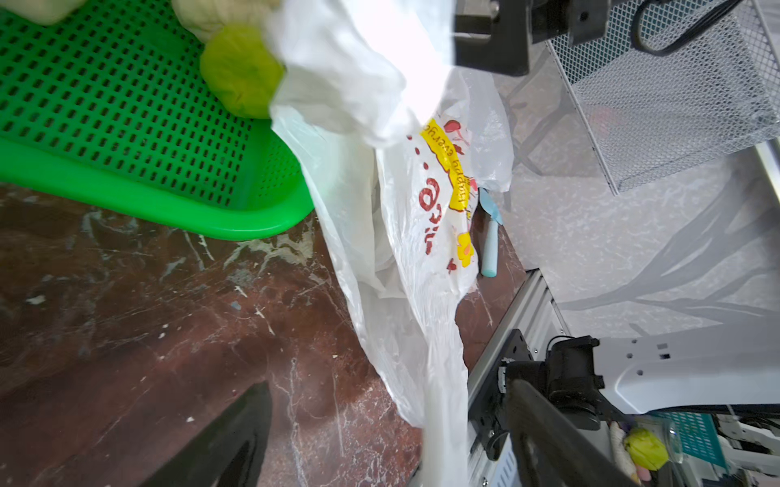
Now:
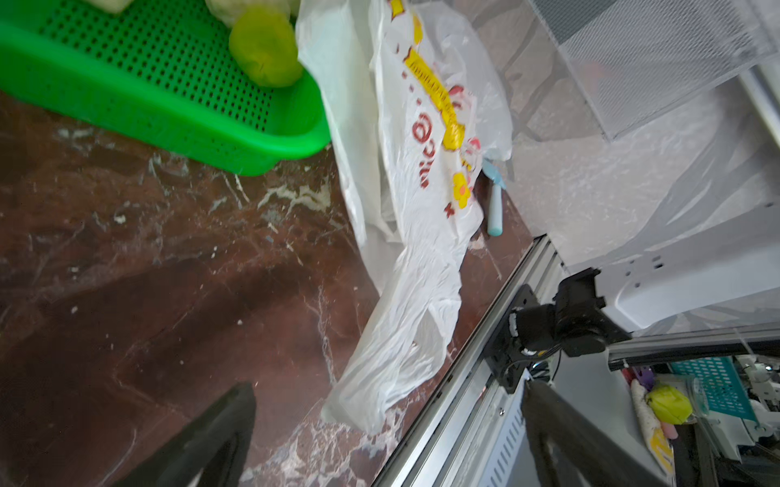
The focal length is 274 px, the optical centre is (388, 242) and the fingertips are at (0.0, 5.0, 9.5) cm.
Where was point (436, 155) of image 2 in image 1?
[442, 218]
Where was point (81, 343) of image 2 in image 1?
out of view
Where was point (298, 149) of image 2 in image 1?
[271, 228]
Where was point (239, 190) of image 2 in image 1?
[202, 246]
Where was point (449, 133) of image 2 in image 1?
[457, 193]
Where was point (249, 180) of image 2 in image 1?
[215, 241]
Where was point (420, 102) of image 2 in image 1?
[427, 166]
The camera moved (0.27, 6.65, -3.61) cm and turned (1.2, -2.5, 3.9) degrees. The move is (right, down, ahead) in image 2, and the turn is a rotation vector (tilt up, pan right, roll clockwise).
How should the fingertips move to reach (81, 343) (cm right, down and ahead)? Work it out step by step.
Same point in image 1: out of view, so can't triangulate
Estimated depth: about 17.6 cm
Right of the camera: about -19.8 cm
Down from the camera: about 6.1 cm
Offset = (right, down, depth) - fingertips = (-19.8, 6.1, 17.6) - (0.0, 5.0, 9.5) = (-19.8, 1.1, 8.1) cm
Would closing now pinch that exact spot? no
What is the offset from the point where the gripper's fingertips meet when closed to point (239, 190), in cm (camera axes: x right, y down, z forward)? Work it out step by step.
Same point in image 1: (202, 246)
Lens distortion: small
Without the rotation = (202, 246) rotated by (-1.2, 2.5, -3.9) degrees = (220, 263)
Disparity in y = 263 - 190 = 73 px
Pixels from centre = 263 - 242 = 21 px
Depth = (focal length * move down - pixels from centre * move ahead) / disparity = (274 * 6.65 - 21 * (-3.61)) / 73 = (1822.1 - (-75.81)) / 73 = 1897.91 / 73 = 26.0 cm
Right of the camera: about -14.2 cm
Down from the camera: about -4.6 cm
Offset = (right, down, depth) - fingertips = (-14.2, -4.6, 26.0) - (0.0, 5.0, 9.5) = (-14.2, -9.6, 16.5) cm
Would closing now pinch that exact spot? no
